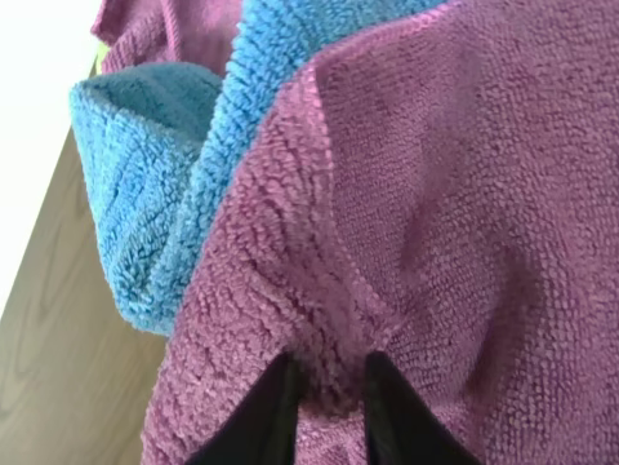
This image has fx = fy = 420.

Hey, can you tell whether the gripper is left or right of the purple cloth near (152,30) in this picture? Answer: right
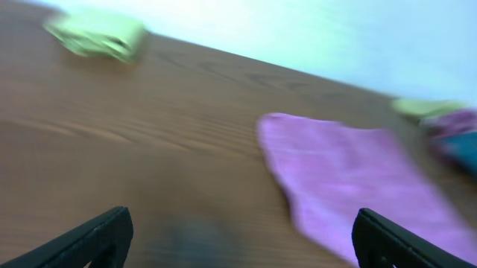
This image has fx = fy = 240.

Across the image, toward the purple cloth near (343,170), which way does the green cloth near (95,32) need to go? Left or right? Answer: right
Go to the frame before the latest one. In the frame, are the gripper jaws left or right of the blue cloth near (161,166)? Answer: right
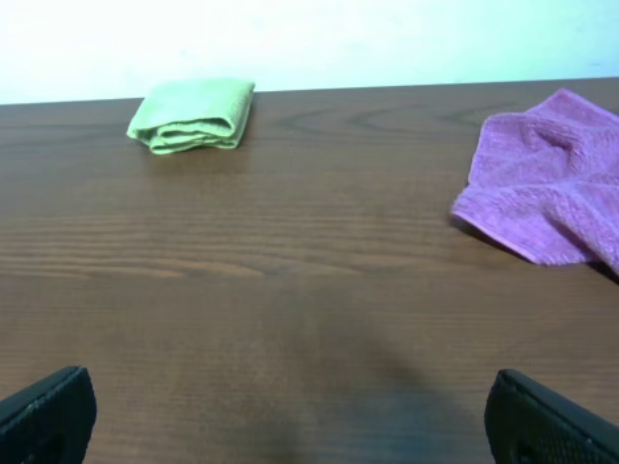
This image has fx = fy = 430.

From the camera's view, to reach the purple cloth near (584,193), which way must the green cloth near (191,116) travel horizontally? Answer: right
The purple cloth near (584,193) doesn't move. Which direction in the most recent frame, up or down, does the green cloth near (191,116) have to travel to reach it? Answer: down
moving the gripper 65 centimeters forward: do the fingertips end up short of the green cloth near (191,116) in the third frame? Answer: no
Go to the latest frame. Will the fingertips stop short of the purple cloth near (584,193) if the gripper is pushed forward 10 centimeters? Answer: yes
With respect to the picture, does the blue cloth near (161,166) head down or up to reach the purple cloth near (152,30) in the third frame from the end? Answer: up
